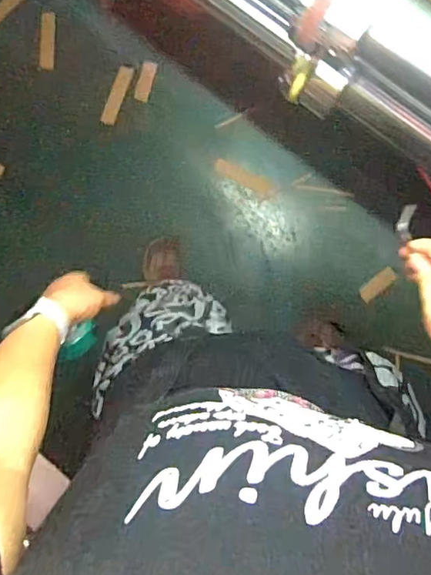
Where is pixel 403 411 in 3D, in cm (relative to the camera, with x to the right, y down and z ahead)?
(20.3, 12.6, 56.7)

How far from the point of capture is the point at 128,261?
1.44 metres

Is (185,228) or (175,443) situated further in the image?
(185,228)

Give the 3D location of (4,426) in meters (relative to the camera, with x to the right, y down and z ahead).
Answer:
(-0.160, 0.099, 0.427)

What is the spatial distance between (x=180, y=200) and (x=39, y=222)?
1.390 ft

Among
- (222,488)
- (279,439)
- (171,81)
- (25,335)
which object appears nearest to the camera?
(222,488)

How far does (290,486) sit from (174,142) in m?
1.26

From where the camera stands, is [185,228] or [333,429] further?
[185,228]

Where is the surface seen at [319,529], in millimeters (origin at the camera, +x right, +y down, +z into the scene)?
(48, 104, 253)

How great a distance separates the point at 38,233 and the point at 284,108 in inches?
31.47

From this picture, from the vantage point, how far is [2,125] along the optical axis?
1.46m

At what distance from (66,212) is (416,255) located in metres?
1.19

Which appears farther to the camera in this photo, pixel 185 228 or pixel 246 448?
pixel 185 228

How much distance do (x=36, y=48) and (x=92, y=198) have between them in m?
0.49

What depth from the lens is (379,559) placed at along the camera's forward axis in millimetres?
251

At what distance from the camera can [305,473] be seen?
27.0 cm

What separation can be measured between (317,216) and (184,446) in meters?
1.20

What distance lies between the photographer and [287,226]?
138.9 centimetres

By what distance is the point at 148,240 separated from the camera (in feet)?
4.64

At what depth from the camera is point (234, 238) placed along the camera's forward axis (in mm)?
1384

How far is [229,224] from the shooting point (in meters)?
1.38

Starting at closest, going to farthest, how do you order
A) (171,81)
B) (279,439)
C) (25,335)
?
(279,439) → (25,335) → (171,81)

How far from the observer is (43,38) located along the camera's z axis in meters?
1.39
